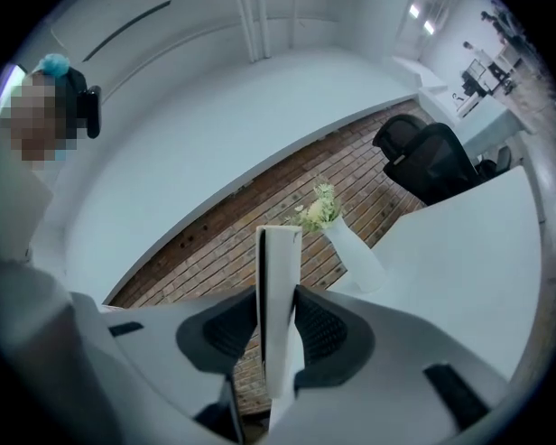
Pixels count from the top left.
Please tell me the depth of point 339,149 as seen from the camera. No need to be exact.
86 centimetres.
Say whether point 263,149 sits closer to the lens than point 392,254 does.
No.
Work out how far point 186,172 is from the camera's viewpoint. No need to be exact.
70 centimetres.
